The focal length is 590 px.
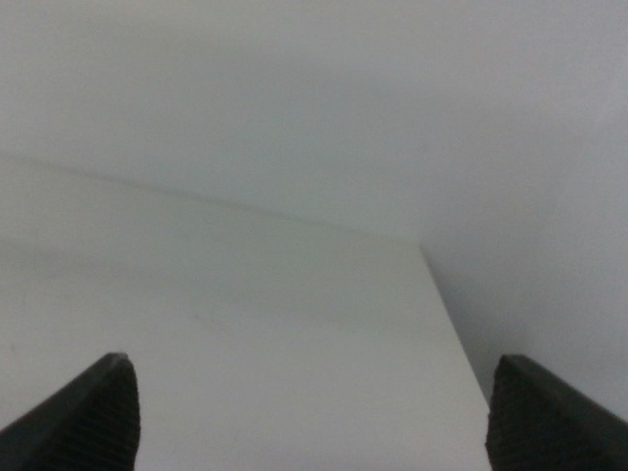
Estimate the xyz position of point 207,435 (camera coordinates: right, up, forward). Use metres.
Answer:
(-0.066, -0.123, 0.364)

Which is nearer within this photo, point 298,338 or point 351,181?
point 298,338

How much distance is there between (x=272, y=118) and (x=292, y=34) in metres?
0.09

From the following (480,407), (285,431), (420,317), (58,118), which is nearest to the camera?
(285,431)

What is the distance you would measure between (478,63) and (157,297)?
397 millimetres

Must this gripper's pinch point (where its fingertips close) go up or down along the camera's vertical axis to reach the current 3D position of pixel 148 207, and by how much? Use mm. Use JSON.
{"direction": "up", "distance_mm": 60}

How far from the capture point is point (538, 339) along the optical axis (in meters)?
0.67

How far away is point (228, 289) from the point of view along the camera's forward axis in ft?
1.68

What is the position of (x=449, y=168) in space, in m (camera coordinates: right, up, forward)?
(0.150, 0.075, 0.664)

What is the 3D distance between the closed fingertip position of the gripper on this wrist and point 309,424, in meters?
0.29

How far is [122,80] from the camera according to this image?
23.46 inches

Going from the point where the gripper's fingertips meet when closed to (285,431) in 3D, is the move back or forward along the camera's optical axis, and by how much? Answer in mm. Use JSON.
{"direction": "forward", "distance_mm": 267}

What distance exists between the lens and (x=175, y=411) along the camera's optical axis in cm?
37.4

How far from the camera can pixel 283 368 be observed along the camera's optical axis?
44.1 cm

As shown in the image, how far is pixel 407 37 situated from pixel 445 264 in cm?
27.1

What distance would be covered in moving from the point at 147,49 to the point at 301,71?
0.511ft

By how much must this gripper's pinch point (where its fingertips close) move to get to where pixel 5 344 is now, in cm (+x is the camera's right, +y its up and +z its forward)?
(-20.3, -4.0, 26.2)

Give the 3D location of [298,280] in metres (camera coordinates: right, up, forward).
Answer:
(-0.014, -0.043, 0.559)

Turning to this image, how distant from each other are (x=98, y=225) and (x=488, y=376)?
52.3 centimetres

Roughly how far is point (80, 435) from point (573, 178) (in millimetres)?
666

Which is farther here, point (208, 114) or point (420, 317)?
point (208, 114)

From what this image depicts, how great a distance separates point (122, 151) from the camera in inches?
24.80

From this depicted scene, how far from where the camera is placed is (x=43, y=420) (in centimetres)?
8.4

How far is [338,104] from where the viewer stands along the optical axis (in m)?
0.62

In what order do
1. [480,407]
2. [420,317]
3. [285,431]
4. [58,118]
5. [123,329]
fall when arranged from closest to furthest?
[285,431] → [123,329] → [480,407] → [420,317] → [58,118]

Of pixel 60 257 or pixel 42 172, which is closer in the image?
pixel 60 257

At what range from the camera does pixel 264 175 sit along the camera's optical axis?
2.146 feet
